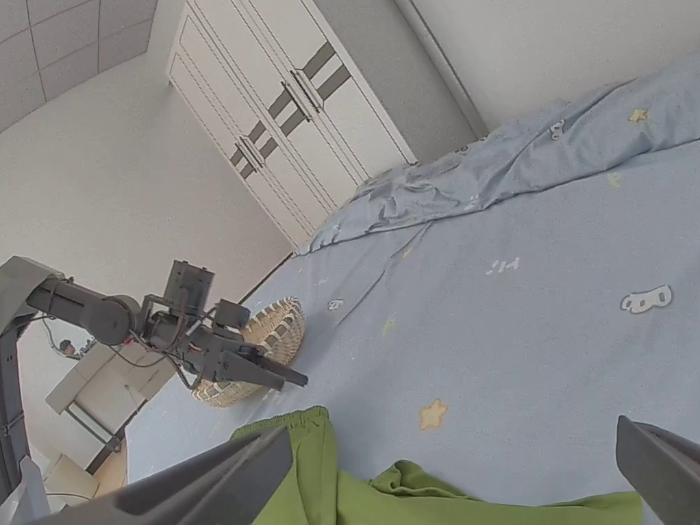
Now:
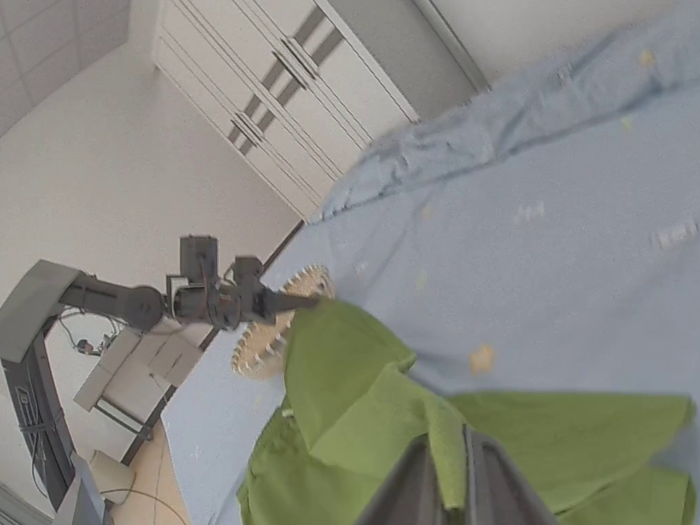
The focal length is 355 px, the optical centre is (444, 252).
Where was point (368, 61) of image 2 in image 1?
[371, 100]
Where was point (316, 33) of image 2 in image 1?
[324, 68]
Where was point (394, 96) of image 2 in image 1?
[393, 136]
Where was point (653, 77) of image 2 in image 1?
[643, 135]
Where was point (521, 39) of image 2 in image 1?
[524, 91]
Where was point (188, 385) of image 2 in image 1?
[154, 402]
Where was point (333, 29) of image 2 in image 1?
[341, 65]
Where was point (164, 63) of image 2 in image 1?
[177, 79]
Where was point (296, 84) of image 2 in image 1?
[301, 116]
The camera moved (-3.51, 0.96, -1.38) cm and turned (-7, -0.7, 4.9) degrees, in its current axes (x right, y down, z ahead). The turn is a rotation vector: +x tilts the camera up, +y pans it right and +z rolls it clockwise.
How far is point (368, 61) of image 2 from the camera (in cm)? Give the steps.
Same point in image 1: (371, 100)
Lens distortion: too large to triangulate
Estimated depth: about 134.2 cm
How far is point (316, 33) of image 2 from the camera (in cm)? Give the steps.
Same point in image 1: (324, 68)
Lens distortion: too large to triangulate
Estimated depth: about 131.3 cm
